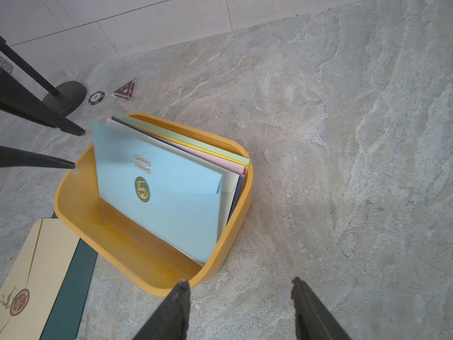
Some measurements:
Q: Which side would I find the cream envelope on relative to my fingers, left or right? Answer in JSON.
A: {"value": "left"}
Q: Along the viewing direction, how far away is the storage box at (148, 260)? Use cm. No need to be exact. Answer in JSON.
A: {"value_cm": 23}
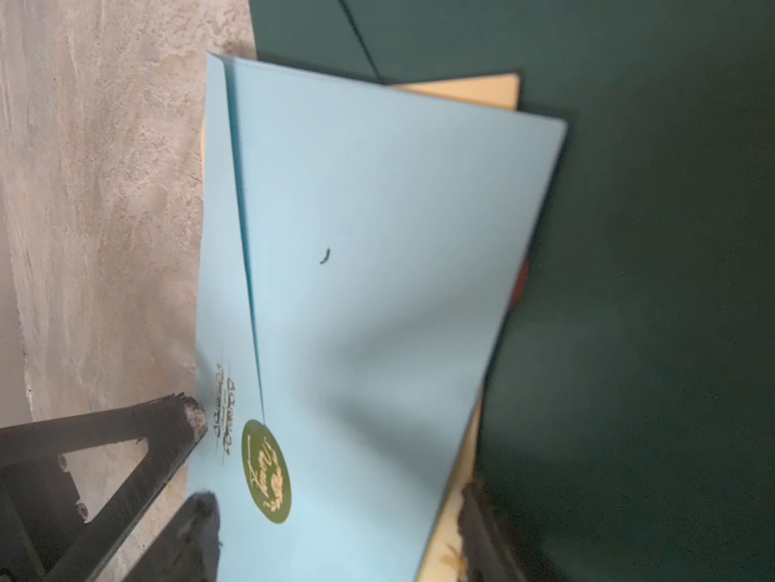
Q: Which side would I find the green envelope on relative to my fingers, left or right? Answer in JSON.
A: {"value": "right"}
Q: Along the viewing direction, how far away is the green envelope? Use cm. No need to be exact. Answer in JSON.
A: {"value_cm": 7}
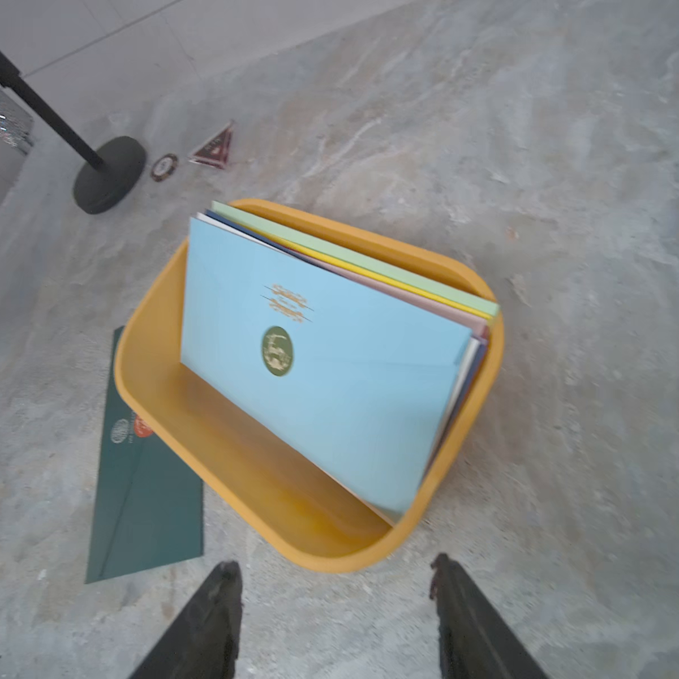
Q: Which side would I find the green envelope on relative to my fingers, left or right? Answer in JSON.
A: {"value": "left"}
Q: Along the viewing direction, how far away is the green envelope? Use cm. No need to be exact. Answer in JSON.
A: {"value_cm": 30}
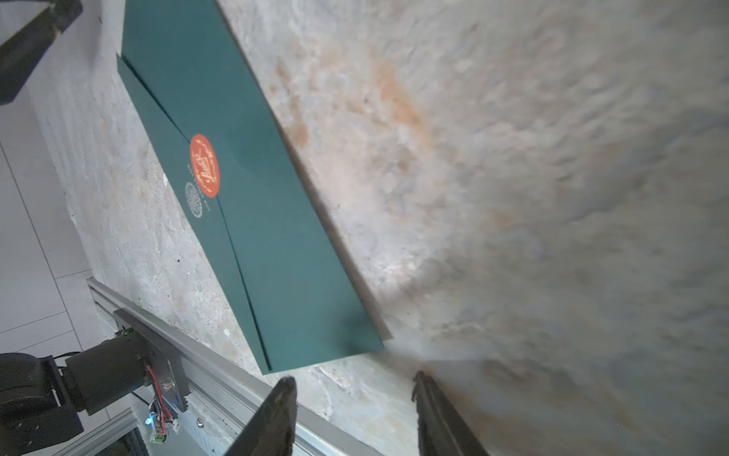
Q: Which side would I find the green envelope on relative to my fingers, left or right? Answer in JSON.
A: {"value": "left"}
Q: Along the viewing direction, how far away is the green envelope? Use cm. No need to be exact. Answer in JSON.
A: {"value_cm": 13}
